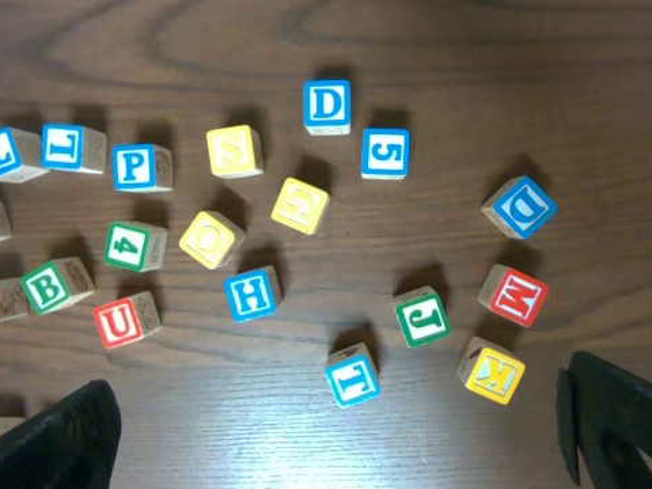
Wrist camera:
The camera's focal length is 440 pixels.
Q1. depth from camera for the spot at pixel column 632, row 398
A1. 0.072 m.

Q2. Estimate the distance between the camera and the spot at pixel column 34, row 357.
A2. 0.347 m.

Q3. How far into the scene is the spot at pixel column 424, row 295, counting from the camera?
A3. 0.292 m.

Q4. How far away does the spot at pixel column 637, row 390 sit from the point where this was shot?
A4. 0.073 m.

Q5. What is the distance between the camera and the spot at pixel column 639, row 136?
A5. 0.303 m.

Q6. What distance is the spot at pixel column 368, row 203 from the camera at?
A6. 0.320 m.

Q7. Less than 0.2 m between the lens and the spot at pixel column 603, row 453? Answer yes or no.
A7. Yes.

